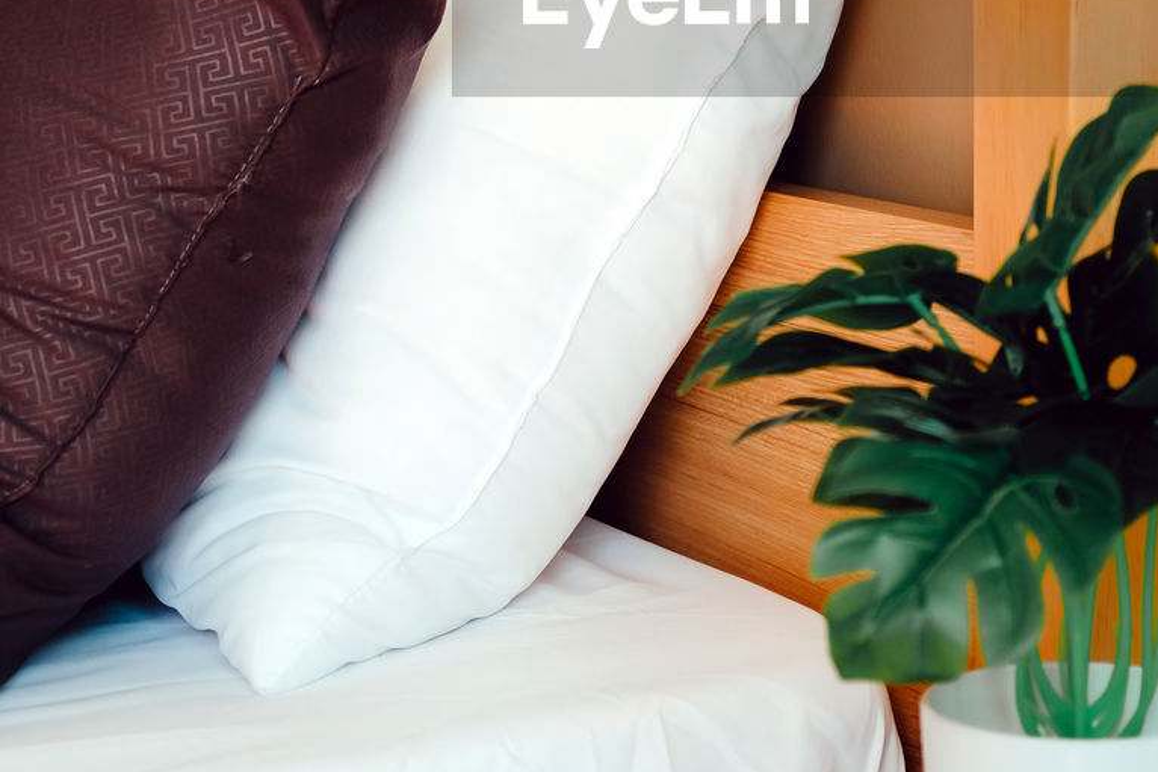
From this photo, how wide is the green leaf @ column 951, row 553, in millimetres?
113

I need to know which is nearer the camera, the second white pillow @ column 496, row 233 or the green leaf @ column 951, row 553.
green leaf

